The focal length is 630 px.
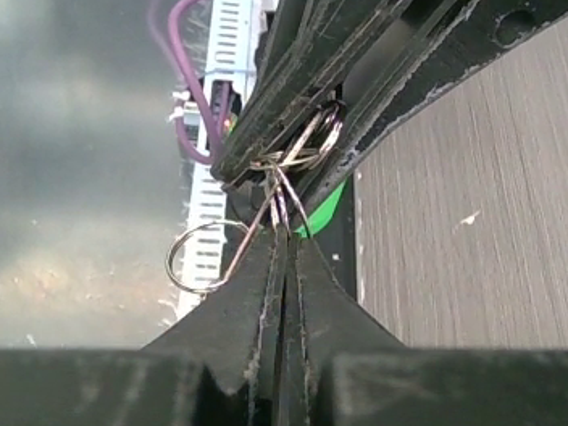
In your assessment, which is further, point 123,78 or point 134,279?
point 123,78

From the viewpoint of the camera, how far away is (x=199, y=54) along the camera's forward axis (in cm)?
59.2

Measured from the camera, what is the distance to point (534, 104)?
62.5 centimetres

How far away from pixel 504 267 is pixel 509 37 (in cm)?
42.1

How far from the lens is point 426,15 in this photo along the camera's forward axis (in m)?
0.147

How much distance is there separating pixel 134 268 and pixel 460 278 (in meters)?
0.261

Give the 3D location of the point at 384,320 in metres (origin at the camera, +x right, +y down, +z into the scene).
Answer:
(0.079, 0.083, 0.496)

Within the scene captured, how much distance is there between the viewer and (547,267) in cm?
53.8

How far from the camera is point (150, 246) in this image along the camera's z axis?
0.497 metres

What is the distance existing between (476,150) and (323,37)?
472mm

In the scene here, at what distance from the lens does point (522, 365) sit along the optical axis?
3.4cm

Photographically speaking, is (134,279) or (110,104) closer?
(134,279)

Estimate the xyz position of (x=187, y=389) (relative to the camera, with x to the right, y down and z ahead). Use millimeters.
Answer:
(-6, 11, 39)

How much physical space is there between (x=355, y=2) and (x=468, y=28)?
26 mm

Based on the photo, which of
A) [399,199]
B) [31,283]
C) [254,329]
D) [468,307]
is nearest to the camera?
[254,329]

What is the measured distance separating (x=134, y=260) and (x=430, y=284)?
23.5cm

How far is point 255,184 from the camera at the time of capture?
178mm

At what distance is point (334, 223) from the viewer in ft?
1.741

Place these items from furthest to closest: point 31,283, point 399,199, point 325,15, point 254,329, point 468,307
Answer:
point 399,199, point 468,307, point 31,283, point 325,15, point 254,329

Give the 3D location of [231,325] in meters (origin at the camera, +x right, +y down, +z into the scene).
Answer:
(-0.007, 0.016, 0.091)

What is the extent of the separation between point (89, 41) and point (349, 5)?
495 mm

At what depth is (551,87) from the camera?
2.093 ft

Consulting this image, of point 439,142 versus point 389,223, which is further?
point 439,142
